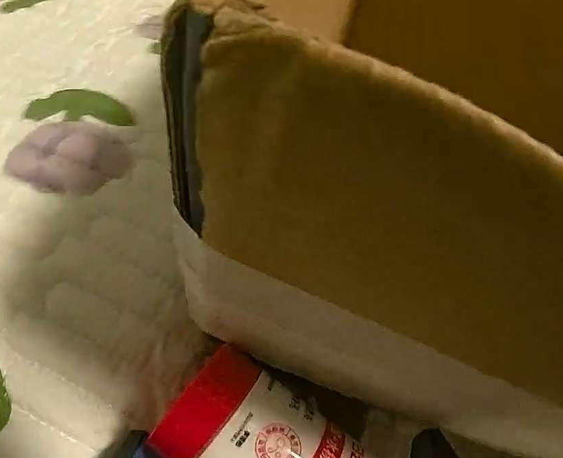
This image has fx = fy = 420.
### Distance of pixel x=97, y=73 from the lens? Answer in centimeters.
around 16.7 cm

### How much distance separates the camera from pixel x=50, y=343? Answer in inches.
around 3.7 in

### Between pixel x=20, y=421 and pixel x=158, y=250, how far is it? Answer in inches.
around 2.4 in

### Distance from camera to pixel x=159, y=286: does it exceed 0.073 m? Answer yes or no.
yes

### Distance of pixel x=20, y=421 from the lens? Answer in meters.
around 0.079 m

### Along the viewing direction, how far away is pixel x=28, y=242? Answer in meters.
around 0.109 m

